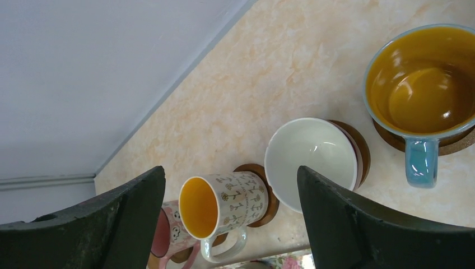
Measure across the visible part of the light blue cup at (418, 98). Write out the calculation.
True size ≈ 12.9 cm
Edge pixels: (418, 27), (418, 186)
Size in the image = 186 − 27 = 159 px
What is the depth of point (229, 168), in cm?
47.3
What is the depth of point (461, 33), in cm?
17.4
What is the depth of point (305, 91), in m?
0.378
